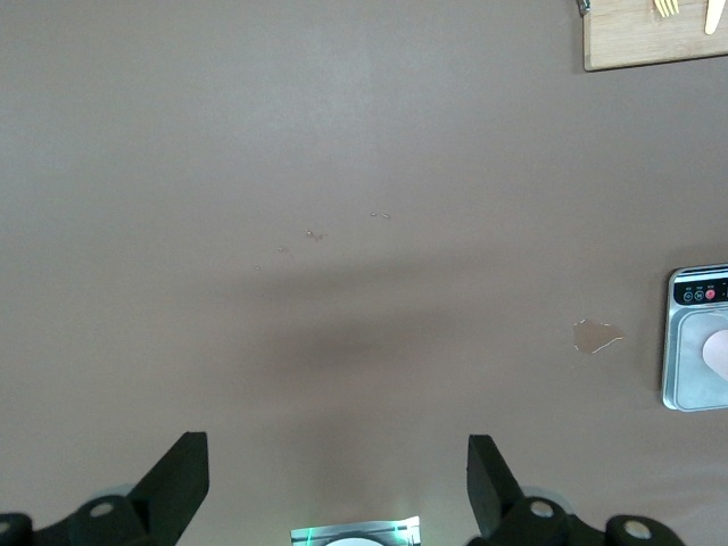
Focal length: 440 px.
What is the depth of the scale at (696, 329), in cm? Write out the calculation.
True size ~ 19.7 cm
Edges: (695, 267), (695, 410)
Size in the image = 410 - 267 = 143 px
Depth = focal length * true size / size in the image = 440 * 19.7 / 143 = 60.6 cm
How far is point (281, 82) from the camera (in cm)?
50.8
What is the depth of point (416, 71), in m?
0.510
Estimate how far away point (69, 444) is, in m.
0.611
